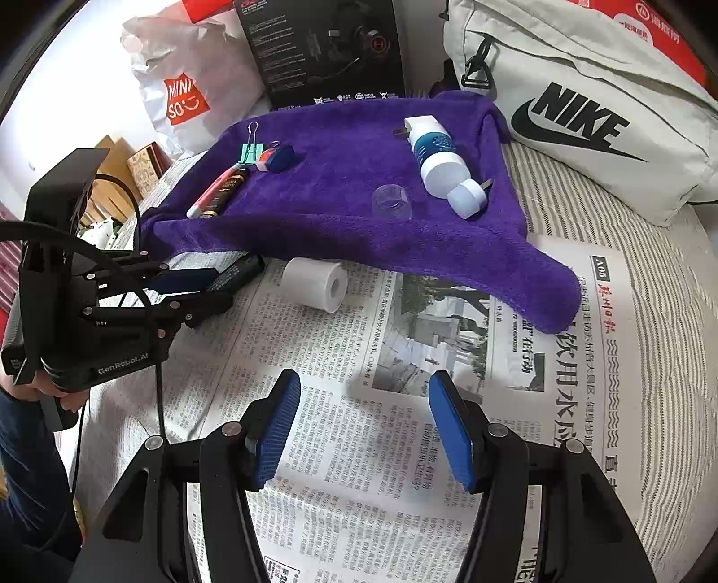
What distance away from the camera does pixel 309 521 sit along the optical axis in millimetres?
106

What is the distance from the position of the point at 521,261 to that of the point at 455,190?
0.075 m

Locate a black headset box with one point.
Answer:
(328,50)

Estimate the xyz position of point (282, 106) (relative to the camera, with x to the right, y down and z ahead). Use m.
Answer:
(-0.128, -0.311, 0.336)

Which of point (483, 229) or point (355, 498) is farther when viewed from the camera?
point (483, 229)

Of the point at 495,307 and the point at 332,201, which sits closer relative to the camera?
the point at 495,307

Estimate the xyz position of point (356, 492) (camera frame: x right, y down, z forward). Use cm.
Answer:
(-0.4, 9.2, 11.3)

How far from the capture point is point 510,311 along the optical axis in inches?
5.84

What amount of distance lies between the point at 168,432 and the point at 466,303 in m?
0.219

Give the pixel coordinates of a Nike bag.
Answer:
[579, 112]

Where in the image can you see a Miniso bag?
[189,85]

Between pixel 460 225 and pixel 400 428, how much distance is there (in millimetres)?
111

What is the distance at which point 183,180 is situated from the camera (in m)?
0.249

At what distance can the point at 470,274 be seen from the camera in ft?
0.496

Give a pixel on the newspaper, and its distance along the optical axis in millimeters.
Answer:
(404,449), 124 millimeters

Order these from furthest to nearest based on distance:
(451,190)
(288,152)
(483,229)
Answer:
(288,152) > (451,190) > (483,229)

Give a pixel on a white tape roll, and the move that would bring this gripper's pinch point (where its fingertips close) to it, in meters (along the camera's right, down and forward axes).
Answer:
(317, 283), offset (-0.027, -0.048, 0.021)

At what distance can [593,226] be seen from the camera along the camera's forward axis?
0.167m

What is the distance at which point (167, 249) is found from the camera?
230 mm

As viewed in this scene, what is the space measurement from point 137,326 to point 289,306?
10.1cm

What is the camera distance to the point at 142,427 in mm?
143

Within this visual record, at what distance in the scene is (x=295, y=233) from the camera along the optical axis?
169mm

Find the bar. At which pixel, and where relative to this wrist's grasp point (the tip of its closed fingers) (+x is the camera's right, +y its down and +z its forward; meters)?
(238, 274), offset (-0.094, -0.059, 0.058)
